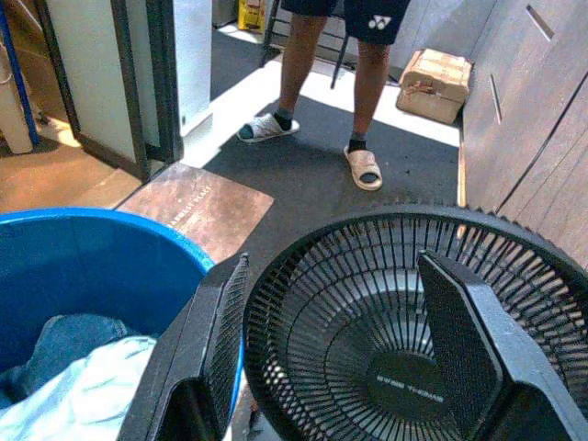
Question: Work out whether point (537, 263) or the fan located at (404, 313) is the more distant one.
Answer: the fan located at (404, 313)

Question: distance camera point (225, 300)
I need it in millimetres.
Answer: 85 mm or so.

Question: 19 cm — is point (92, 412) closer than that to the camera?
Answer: nope

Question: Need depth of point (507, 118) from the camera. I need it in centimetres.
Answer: Roughly 110.8 cm from the viewpoint.

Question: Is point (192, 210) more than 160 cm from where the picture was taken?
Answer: nope

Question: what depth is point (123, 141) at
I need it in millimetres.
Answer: Approximately 1126 mm.

